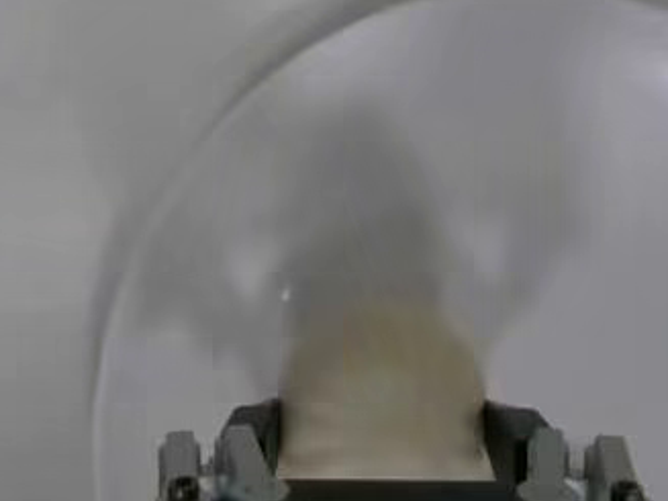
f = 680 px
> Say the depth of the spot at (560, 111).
256 millimetres
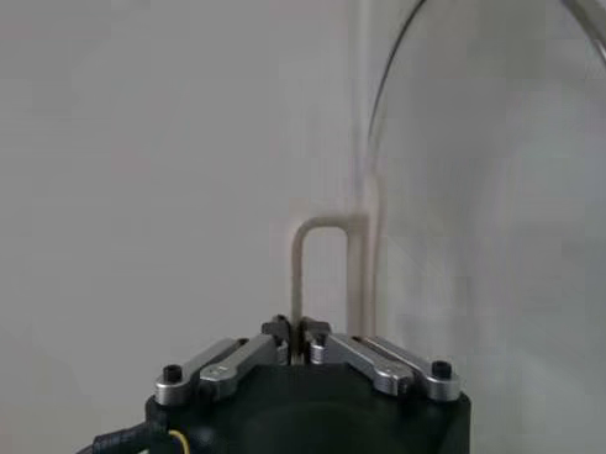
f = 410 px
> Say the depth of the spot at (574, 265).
152 millimetres
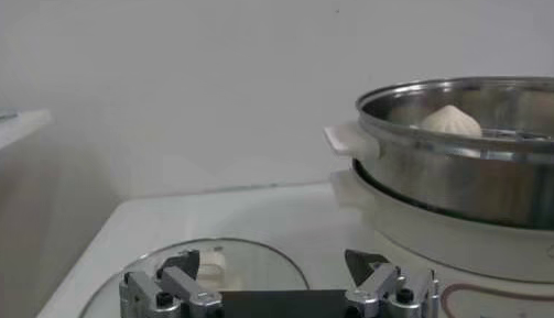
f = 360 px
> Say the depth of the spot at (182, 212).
672 millimetres
